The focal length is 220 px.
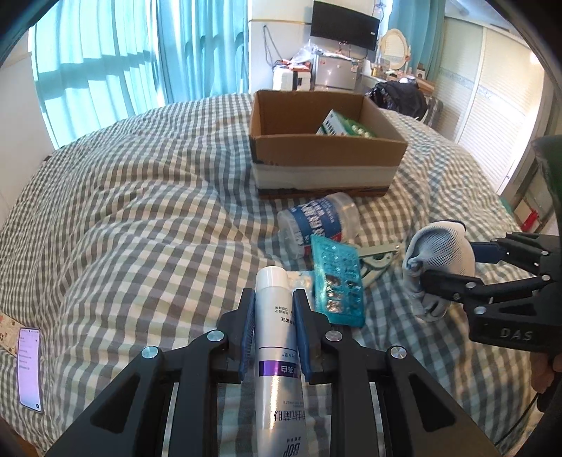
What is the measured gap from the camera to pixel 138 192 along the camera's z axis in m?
0.26

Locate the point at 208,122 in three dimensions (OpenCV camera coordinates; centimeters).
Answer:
(-15.5, -28.2, 44.7)

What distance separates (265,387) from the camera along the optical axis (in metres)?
0.07

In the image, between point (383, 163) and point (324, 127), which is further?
point (324, 127)

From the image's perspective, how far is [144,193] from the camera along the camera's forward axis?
25.3cm

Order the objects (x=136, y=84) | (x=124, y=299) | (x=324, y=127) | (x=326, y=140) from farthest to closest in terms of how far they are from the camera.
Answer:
(x=136, y=84) → (x=324, y=127) → (x=326, y=140) → (x=124, y=299)

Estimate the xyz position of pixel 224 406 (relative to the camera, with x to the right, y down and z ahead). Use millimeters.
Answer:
(-29, 101, 101)

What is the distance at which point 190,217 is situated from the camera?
244 mm

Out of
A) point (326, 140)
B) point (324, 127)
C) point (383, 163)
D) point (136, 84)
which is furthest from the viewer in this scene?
point (136, 84)

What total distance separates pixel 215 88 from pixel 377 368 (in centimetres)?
249.7

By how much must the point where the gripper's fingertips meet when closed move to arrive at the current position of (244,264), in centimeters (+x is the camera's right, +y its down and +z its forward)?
(-2.8, -1.1, 8.1)

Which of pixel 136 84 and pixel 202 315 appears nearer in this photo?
pixel 202 315

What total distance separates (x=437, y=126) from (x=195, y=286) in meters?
2.99

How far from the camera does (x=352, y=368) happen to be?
0.191 feet

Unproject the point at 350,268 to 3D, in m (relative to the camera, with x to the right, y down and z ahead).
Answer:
(0.085, 0.031, 0.226)

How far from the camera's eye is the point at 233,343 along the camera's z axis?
75 mm

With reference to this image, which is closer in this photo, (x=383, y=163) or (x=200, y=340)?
(x=200, y=340)

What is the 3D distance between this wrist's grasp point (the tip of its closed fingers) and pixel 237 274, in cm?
7.7

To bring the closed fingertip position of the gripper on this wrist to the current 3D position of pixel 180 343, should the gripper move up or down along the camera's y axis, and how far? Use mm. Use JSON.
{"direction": "down", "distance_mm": 32}

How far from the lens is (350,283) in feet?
0.70

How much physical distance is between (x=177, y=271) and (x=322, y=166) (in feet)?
0.70

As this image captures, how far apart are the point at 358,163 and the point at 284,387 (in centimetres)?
27.6

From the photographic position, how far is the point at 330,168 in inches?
10.67

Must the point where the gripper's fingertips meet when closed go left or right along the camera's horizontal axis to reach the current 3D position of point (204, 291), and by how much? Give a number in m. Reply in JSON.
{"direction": "left", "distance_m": 0.055}

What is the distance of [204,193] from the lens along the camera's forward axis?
11.52 inches

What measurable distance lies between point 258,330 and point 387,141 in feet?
0.89

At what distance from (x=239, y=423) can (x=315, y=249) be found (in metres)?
0.17
